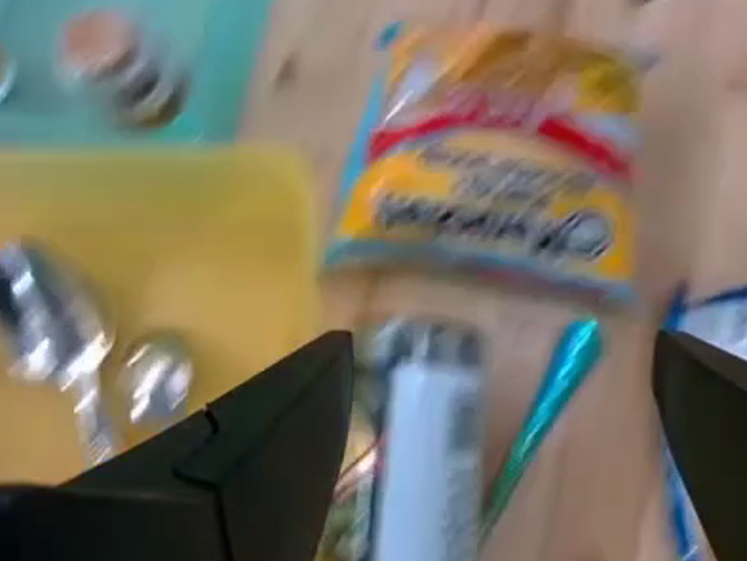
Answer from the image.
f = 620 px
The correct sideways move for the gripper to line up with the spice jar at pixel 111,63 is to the left.
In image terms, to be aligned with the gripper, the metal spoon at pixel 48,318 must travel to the right.
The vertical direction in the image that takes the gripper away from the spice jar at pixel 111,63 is down.
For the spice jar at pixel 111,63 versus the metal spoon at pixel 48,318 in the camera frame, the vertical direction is up.
